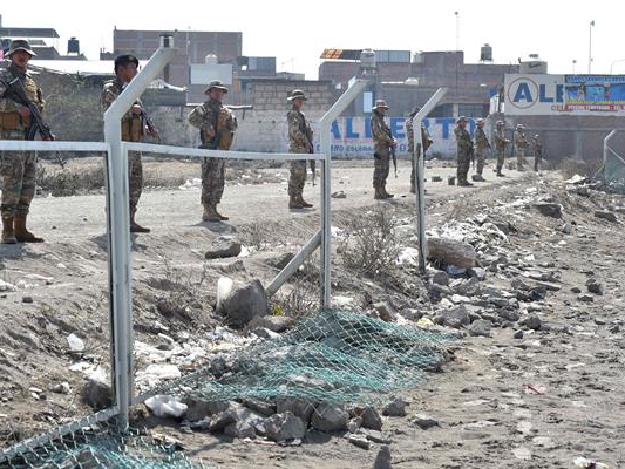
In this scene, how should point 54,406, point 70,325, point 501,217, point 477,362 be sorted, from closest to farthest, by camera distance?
1. point 54,406
2. point 70,325
3. point 477,362
4. point 501,217

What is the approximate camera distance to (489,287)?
11442mm

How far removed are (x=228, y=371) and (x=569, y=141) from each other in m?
52.7

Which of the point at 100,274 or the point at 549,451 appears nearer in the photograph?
the point at 549,451

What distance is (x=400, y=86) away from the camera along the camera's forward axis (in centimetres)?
6895

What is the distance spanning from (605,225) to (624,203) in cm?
553

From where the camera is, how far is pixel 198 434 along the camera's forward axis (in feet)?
18.8

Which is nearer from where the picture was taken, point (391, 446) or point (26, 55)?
point (391, 446)

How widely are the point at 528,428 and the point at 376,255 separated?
445 cm

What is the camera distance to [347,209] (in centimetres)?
1661

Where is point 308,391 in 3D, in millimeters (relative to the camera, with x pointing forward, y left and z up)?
(6234, 18, -799)

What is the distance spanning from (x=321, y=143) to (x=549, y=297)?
14.5 ft

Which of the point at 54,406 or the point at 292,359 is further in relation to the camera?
the point at 292,359

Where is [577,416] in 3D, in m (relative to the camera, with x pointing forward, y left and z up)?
(6.58, -1.43, -0.98)

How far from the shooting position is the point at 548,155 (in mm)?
57527

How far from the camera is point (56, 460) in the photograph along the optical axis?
479 cm

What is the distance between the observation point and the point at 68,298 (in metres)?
7.04

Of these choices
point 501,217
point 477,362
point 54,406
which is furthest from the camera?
point 501,217

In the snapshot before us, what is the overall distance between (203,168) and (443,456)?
6.30 m

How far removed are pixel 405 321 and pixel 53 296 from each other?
11.2ft

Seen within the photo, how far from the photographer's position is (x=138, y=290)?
7.72 meters

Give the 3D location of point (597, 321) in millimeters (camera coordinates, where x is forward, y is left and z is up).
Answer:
(10522, -2454, -752)

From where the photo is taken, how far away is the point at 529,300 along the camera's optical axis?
11685 millimetres
